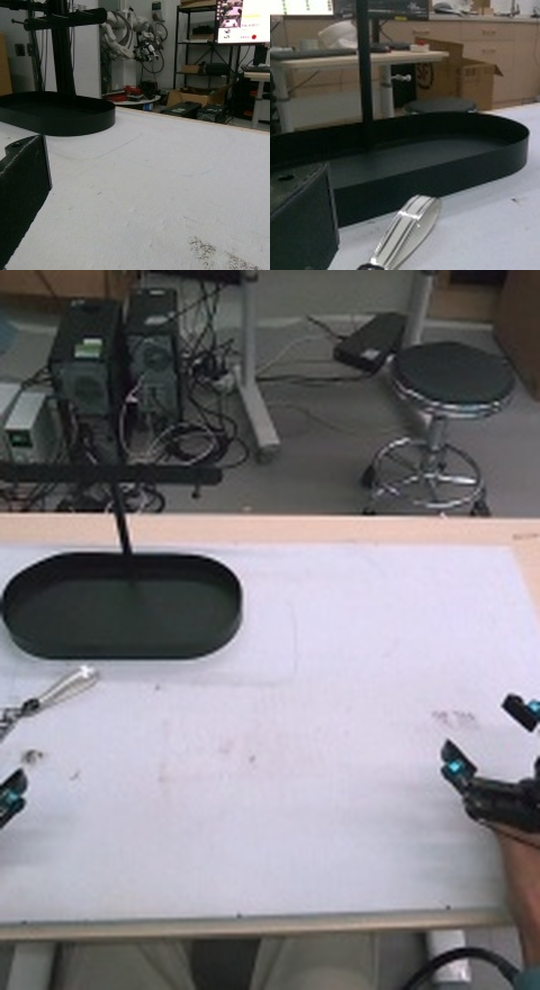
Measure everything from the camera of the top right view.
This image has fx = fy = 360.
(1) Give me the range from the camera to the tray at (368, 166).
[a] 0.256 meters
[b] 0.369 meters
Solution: [b]
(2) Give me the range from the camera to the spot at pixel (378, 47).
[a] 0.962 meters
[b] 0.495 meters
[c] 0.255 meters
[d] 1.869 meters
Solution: [d]
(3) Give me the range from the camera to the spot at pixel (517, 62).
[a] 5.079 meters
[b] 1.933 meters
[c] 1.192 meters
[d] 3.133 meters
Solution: [d]
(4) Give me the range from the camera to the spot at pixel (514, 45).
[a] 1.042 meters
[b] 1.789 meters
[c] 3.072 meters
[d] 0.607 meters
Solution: [c]
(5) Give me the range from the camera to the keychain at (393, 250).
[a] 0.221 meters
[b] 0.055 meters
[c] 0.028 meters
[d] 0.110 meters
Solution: [a]
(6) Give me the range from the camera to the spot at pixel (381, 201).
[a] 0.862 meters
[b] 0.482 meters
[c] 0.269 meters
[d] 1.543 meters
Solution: [c]
